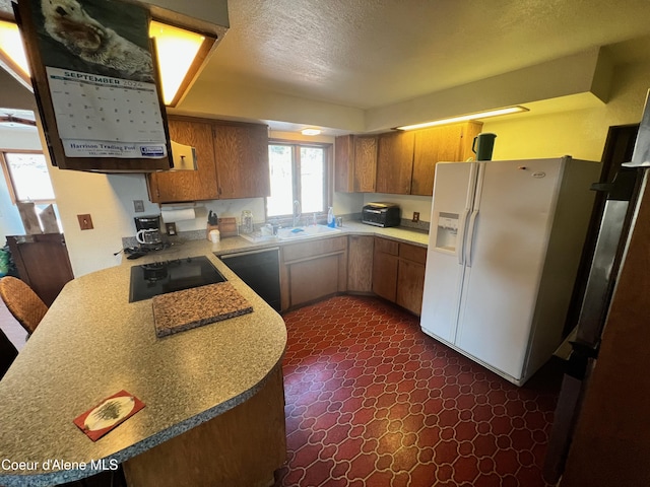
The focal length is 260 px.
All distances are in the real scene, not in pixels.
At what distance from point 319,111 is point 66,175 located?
231cm

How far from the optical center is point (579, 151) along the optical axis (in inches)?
83.0

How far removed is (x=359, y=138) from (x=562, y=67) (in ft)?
6.51

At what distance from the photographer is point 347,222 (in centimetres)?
379

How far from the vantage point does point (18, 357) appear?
3.09 feet

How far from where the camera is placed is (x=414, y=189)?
2.92m

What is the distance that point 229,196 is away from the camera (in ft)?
8.45

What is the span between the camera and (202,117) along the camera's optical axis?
2.32 m

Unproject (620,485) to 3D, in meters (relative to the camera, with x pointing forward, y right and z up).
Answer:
(0.97, 1.09, -0.90)

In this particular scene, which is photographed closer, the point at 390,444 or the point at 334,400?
the point at 390,444

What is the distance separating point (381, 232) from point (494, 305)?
139 centimetres

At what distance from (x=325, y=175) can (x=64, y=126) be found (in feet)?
9.91

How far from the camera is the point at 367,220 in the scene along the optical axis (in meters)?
3.57

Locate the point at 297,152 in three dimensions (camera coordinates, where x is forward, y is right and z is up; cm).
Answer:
(332, -36, 116)

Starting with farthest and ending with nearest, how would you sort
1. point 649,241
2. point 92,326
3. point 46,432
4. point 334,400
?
point 334,400 → point 92,326 → point 649,241 → point 46,432

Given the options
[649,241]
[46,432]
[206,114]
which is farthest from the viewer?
[206,114]

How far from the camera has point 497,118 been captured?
7.86ft

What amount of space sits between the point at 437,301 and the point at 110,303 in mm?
2387

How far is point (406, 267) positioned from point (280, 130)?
6.95 feet

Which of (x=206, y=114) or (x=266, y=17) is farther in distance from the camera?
(x=206, y=114)

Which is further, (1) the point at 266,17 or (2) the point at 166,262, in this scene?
(2) the point at 166,262

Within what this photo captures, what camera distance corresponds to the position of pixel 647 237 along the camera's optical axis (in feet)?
2.74

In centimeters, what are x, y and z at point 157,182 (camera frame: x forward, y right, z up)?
(223, -143, 53)
